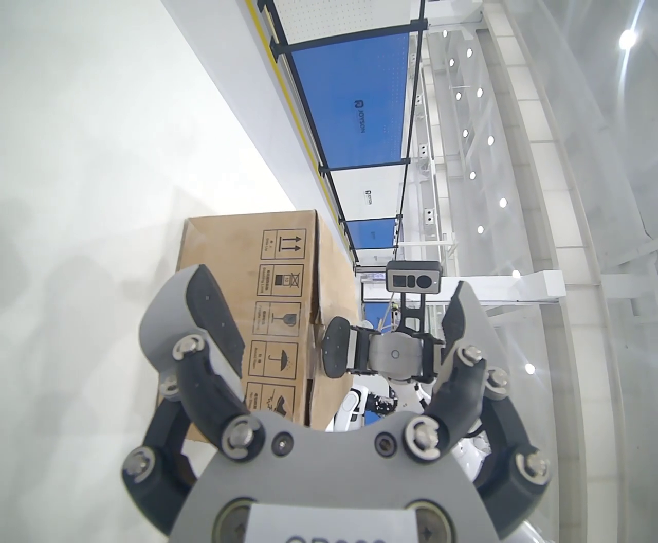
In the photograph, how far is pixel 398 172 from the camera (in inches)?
125.63

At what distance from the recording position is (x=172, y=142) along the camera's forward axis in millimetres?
266

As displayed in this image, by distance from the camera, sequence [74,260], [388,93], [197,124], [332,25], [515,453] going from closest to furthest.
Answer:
[515,453] → [74,260] → [197,124] → [332,25] → [388,93]

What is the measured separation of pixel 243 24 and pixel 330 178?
2007 millimetres

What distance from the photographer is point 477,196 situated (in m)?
6.947

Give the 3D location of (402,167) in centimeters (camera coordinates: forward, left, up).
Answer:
(309.8, -85.3, 132.2)

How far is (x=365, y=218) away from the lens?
4.371 m

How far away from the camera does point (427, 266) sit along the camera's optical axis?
295 mm

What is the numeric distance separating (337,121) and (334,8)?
37.62 inches

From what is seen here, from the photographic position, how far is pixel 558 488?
3786 mm

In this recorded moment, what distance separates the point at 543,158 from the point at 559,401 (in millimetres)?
4637

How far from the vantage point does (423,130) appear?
241.26 inches

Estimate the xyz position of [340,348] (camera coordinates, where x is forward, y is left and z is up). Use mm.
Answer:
(243, -5, -76)

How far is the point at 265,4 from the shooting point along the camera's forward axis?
161.4 cm

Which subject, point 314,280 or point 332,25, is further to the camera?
point 332,25

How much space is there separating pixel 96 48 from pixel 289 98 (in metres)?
2.444

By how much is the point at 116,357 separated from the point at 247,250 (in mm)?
148

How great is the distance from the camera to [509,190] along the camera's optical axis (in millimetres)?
5512

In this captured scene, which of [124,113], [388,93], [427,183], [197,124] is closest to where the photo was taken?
[124,113]

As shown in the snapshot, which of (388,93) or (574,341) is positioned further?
(574,341)

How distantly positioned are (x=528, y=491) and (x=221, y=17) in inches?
79.42

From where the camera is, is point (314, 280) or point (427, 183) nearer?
point (314, 280)

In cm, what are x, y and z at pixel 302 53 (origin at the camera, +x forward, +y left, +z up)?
(190.5, 27.4, 176.0)
